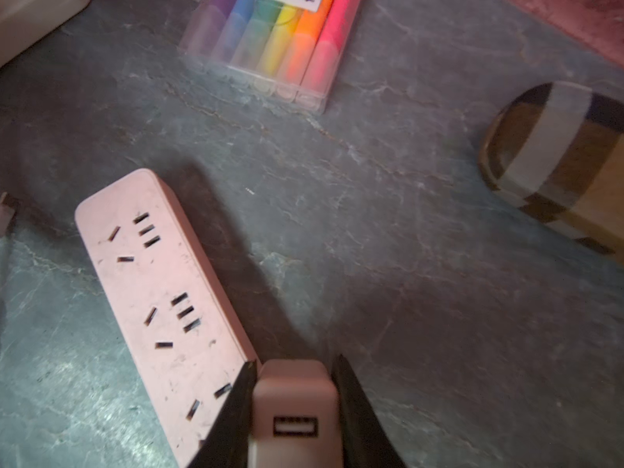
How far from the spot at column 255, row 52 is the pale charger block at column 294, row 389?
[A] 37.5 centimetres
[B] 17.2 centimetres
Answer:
[B] 17.2 centimetres
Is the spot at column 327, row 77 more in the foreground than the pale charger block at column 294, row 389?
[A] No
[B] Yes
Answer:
[A] No
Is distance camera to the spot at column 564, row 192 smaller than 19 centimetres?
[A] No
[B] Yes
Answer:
[B] Yes
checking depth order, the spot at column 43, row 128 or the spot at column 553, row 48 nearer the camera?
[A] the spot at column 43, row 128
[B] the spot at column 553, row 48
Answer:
[A] the spot at column 43, row 128
